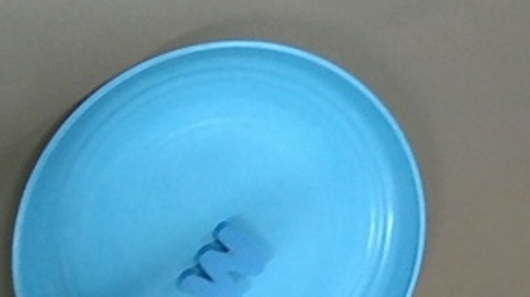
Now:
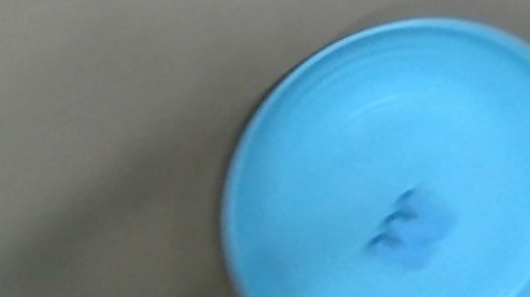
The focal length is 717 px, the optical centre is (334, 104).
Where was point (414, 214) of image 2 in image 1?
[227, 247]
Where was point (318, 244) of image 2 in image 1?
[120, 278]
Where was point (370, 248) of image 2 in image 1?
[177, 283]
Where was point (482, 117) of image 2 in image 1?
[304, 146]
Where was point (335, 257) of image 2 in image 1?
[138, 292]
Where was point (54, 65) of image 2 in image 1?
out of view
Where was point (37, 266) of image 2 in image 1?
out of view
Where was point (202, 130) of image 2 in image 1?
out of view
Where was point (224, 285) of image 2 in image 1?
out of view
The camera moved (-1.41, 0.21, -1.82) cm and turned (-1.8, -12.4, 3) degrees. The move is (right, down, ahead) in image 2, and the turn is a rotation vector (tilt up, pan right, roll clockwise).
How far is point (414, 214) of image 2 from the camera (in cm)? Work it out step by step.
Same point in image 1: (227, 247)
Lens distortion: small
Corrected for the turn = (227, 247) rotated by (1.8, 12.4, -3) degrees = (390, 224)
Parallax in x = 390 - 414 = -24 px
Pixels from centre = 390 - 334 = 56 px
Depth = (focal length * move right - pixels from centre * move ahead) / parallax = (717 * (-1.41) - 56 * (-1.82)) / (-24) = (-1010.97 - (-101.92)) / (-24) = -909.05 / (-24) = 37.9 cm
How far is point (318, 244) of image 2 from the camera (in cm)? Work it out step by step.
Same point in image 1: (120, 278)
Lens distortion: small
Corrected for the turn = (120, 278) rotated by (1.8, 12.4, -3) degrees = (290, 255)
Parallax in x = 290 - 318 = -28 px
Pixels from centre = 290 - 334 = -44 px
Depth = (focal length * move right - pixels from centre * move ahead) / parallax = (717 * (-1.41) - (-44) * (-1.82)) / (-28) = (-1010.97 - 80.08) / (-28) = -1091.05 / (-28) = 39.0 cm
